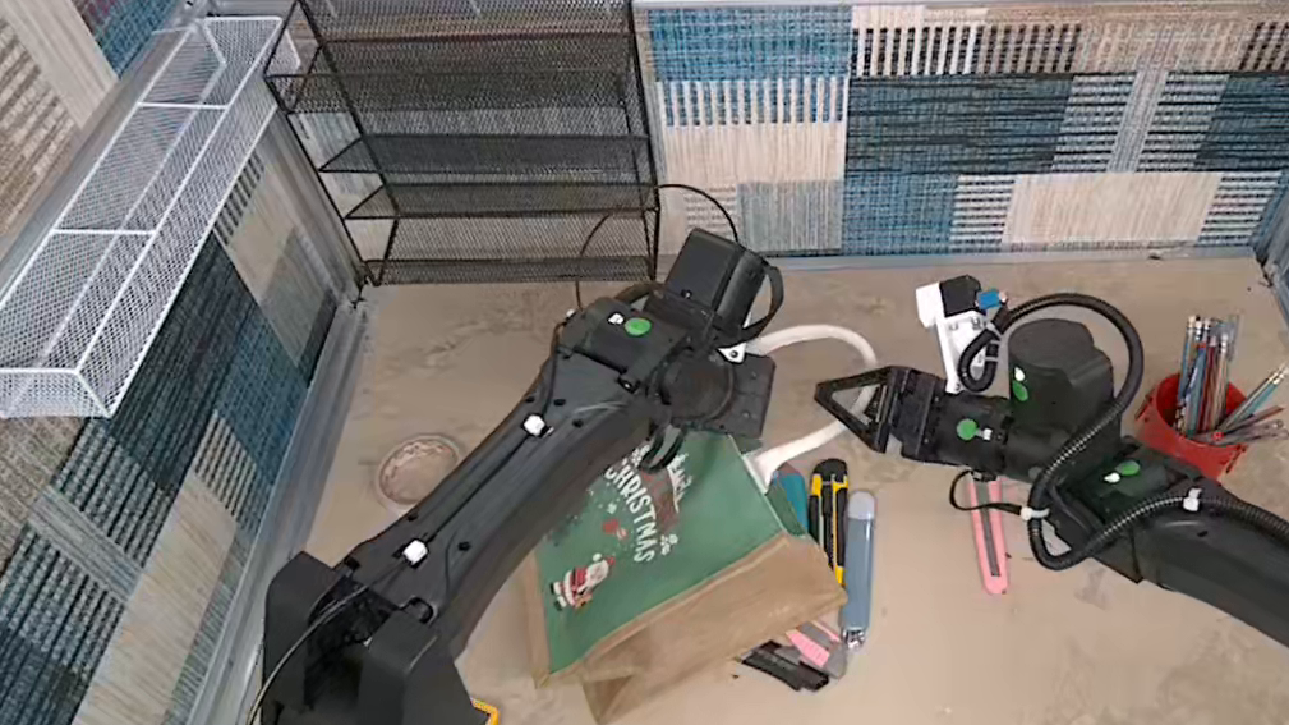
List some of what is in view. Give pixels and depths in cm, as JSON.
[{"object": "pencils in cup", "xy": [1206, 345], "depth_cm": 94.8}, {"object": "black wire mesh shelf", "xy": [437, 134], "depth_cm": 112.5}, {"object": "pink grey utility knife", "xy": [832, 655], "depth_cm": 89.9}]
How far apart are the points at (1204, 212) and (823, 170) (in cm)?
49.1
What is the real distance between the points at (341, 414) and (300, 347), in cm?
11.5
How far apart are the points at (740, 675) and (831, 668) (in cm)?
8.4
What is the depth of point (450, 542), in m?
0.482
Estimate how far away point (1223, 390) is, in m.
0.960
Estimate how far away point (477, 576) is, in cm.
48.5
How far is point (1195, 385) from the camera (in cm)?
95.7
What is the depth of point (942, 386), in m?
0.728
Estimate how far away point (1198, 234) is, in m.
1.258
